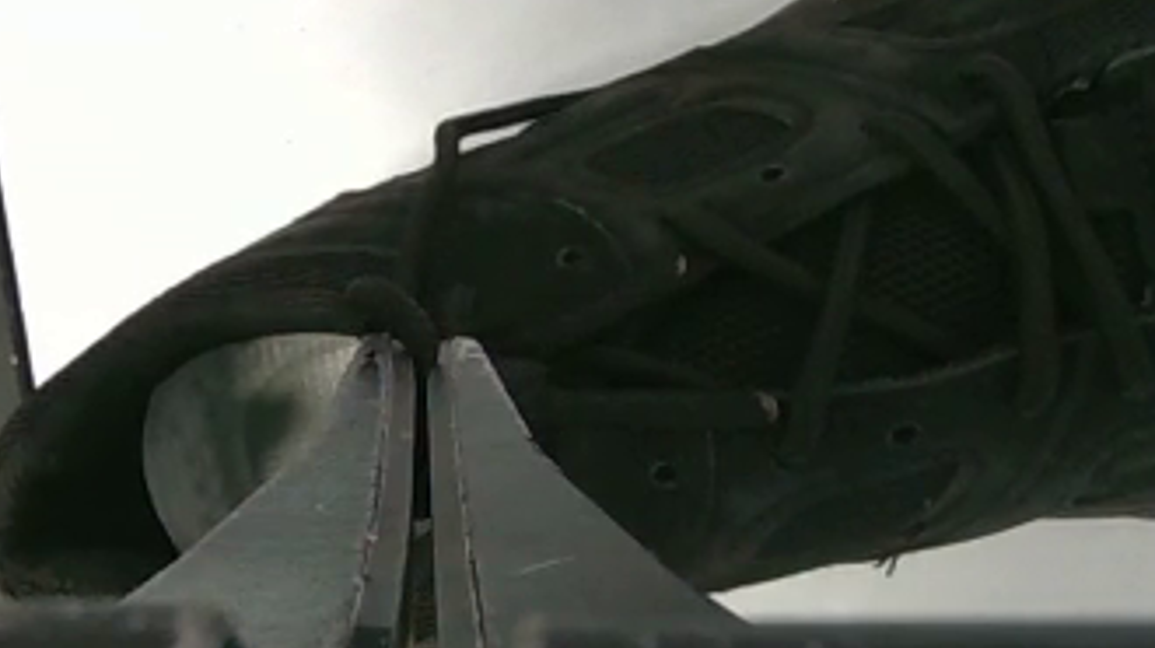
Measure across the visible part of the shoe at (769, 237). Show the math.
Physical size ≈ 8.3 cm
Edge pixels: (732, 41), (831, 561)
Apparent size = √((831 - 732)² + (561 - 41)²) = 529 px
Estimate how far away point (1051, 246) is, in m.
0.175
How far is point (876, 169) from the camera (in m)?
0.187
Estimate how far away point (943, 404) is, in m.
0.172
